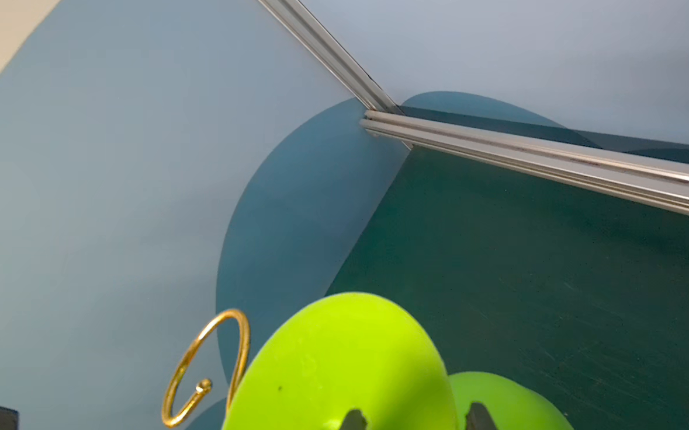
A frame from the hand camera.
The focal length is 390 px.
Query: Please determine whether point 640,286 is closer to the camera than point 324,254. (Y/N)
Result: Y.
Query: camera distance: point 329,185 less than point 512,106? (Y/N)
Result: N.
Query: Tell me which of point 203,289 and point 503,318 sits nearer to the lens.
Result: Point 503,318.
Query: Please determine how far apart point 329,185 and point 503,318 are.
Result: 15.6 inches.
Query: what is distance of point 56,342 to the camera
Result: 24.6 inches.
